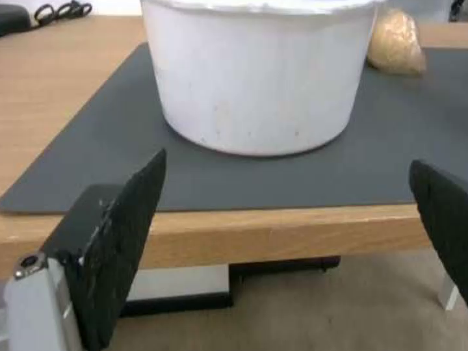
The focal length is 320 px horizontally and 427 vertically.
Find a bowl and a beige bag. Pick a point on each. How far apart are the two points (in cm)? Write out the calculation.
Bowl: at (255, 58), depth ≈ 22.9 cm
Beige bag: at (396, 41), depth ≈ 43.7 cm
Offset in the image plane ≈ 20.6 cm
Depth offset = 43.7 - 22.9 = 20.8 cm
Total distance = √(offset in the image plane² + depth offset²) = √(20.6² + 20.8²) = 29.3 cm
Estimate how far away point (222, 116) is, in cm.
25.5
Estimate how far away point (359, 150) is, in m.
0.290
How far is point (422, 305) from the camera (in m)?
1.199
